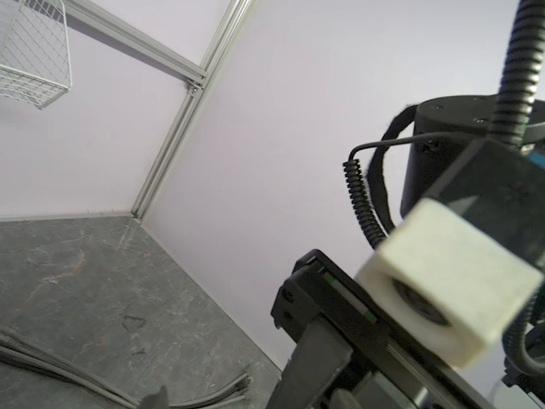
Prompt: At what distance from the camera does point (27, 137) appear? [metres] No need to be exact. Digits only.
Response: 0.57

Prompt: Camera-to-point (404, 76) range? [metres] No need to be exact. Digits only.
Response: 0.71

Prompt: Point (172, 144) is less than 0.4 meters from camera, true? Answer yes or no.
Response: no

